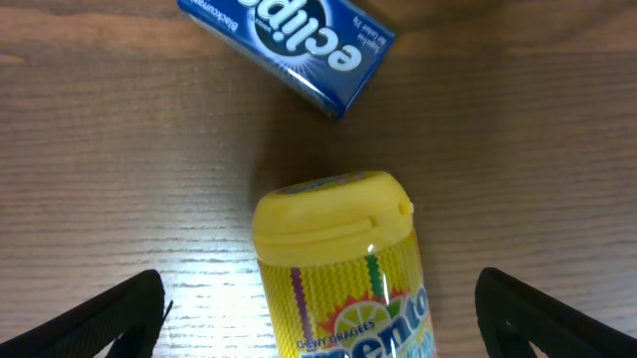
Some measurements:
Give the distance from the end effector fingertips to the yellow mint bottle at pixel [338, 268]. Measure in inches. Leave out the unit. 0.5
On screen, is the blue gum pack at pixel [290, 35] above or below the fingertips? above
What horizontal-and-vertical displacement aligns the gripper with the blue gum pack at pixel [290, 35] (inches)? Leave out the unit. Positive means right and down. (-0.4, -2.7)
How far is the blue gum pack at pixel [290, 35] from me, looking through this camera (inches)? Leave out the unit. 4.7
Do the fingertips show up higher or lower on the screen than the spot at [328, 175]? lower
